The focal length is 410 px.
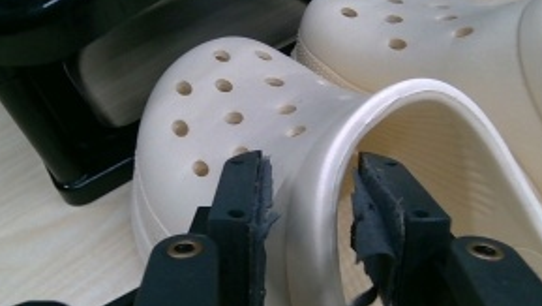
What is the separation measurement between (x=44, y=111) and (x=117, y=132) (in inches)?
1.99

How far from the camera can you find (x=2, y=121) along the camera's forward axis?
0.275 meters

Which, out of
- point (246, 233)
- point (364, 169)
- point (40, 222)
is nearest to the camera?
point (246, 233)

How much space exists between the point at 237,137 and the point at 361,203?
6.4cm

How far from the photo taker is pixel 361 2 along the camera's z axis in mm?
204

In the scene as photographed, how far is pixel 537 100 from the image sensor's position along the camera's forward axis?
0.418 feet

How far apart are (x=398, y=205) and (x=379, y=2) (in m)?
0.154

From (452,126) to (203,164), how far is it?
0.082 m

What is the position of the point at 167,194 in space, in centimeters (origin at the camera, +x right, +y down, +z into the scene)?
(-3.7, 1.5, 14.6)

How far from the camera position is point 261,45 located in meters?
0.189

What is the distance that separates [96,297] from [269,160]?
12.5 cm

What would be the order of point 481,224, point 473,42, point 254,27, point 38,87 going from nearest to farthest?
point 481,224
point 473,42
point 38,87
point 254,27

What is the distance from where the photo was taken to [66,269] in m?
0.194

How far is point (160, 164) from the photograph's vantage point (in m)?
0.154

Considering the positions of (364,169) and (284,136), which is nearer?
(364,169)

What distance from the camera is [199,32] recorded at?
32.8 cm

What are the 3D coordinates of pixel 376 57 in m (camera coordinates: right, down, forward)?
(0.046, -0.042, 0.180)

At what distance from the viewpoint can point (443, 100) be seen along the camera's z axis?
0.357ft

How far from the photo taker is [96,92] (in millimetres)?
286

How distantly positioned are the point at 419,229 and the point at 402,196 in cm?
1.0

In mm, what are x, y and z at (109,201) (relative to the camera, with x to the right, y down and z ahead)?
(-87, 26, 220)

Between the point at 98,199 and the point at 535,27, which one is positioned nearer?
the point at 535,27

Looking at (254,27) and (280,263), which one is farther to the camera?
(254,27)
